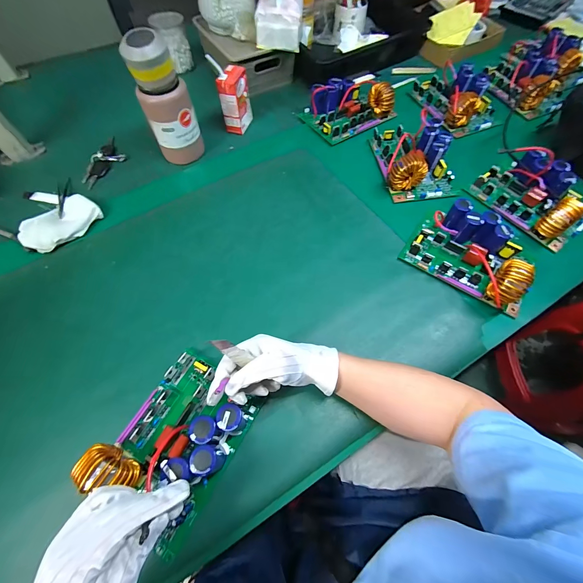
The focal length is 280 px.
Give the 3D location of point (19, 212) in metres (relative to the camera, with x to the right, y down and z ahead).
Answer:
(-0.534, -0.155, 0.553)

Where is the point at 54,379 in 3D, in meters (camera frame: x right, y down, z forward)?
(-0.338, 0.125, 0.403)

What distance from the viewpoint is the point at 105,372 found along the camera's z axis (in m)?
0.417

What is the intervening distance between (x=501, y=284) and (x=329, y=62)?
621mm

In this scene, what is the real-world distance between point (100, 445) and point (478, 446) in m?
0.400

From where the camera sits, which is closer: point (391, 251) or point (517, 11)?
point (391, 251)

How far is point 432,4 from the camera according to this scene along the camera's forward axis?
2.647 ft

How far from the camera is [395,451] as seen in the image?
43.3 centimetres

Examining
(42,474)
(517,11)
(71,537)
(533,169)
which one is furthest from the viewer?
(517,11)

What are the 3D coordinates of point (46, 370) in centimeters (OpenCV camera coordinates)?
(-35.1, 11.3, 40.3)

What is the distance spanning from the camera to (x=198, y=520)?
319mm

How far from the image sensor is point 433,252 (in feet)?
1.599

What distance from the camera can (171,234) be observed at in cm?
50.2

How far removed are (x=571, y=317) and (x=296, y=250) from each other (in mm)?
826

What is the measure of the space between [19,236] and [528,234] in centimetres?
89.5

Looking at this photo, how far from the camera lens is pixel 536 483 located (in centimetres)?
19.7

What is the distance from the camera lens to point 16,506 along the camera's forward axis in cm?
35.0

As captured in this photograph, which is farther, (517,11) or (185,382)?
(517,11)

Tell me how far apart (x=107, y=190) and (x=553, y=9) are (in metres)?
1.330

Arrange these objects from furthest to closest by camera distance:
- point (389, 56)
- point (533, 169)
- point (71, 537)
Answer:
1. point (389, 56)
2. point (533, 169)
3. point (71, 537)

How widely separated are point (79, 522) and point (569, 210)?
0.727 meters

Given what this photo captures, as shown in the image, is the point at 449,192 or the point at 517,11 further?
the point at 517,11

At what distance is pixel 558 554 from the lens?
150 millimetres
